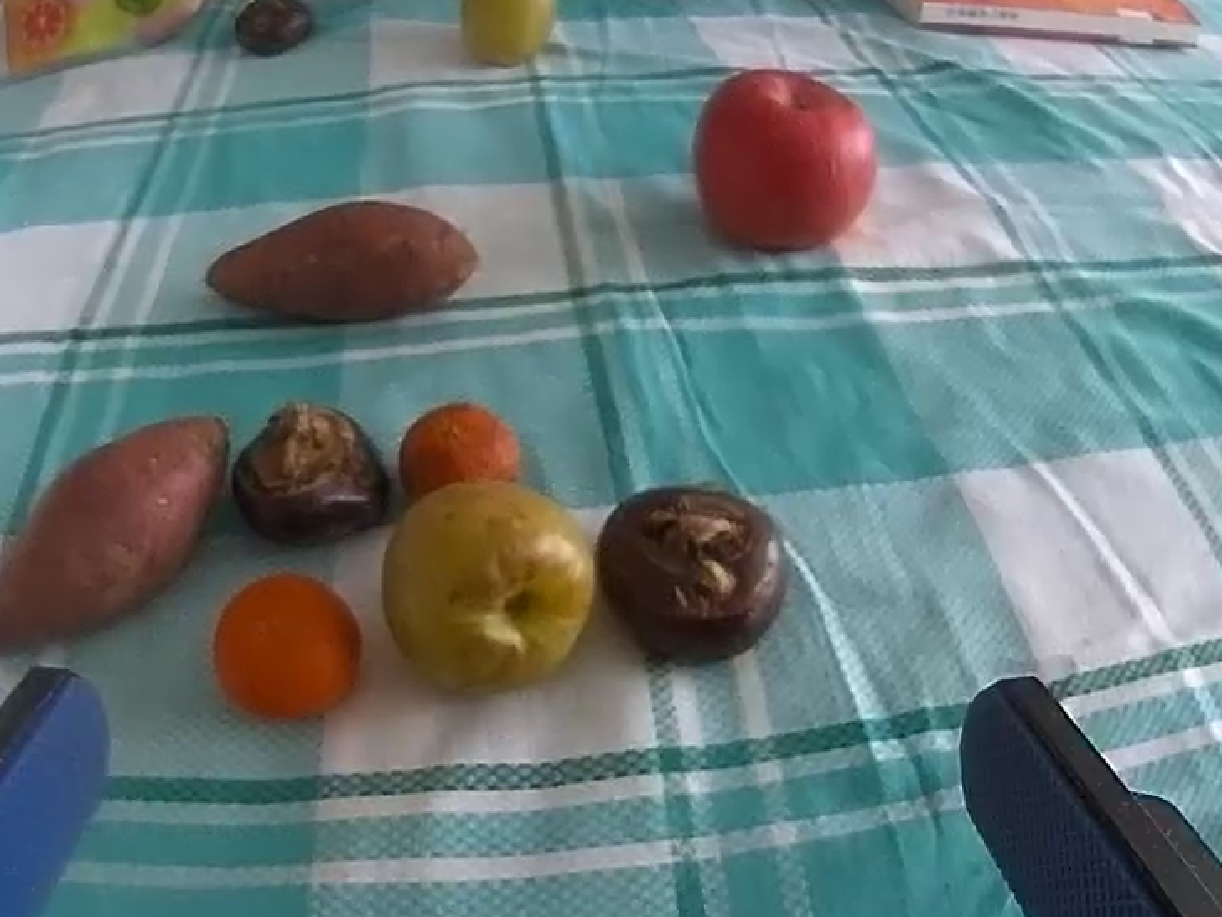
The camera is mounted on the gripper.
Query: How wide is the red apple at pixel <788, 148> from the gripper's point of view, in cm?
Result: The red apple at pixel <788, 148>: about 6.5 cm.
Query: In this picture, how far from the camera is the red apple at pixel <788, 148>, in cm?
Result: I'd estimate 33.5 cm.
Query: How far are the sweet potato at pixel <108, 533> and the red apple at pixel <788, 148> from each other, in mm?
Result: Estimated: 243 mm.
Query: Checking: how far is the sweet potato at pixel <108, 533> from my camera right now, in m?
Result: About 0.240 m from the camera.
